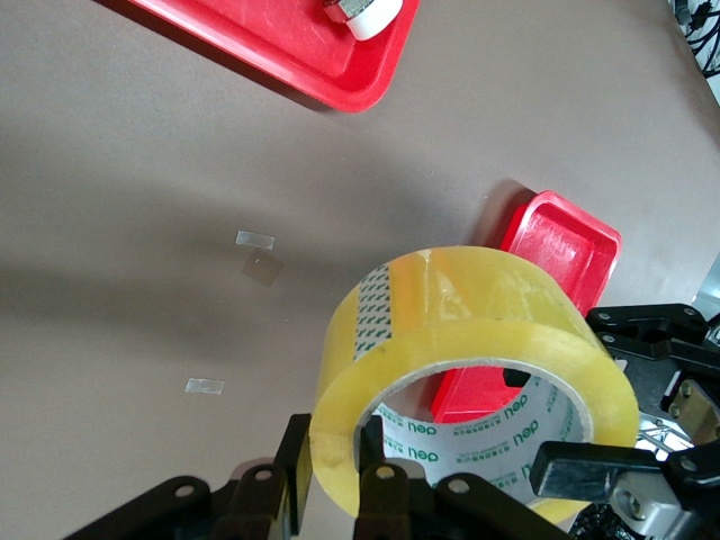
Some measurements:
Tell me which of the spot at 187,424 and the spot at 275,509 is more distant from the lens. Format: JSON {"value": "spot at 187,424"}
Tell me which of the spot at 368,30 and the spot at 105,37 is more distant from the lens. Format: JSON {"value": "spot at 368,30"}
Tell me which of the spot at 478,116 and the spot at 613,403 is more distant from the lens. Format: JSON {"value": "spot at 478,116"}
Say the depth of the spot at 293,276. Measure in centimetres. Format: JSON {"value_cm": 38.1}
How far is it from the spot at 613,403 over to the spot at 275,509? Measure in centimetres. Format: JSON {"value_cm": 10.1}
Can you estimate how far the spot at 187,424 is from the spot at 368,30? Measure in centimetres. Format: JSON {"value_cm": 34.5}
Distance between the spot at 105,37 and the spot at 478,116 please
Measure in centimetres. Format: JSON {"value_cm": 32.4}
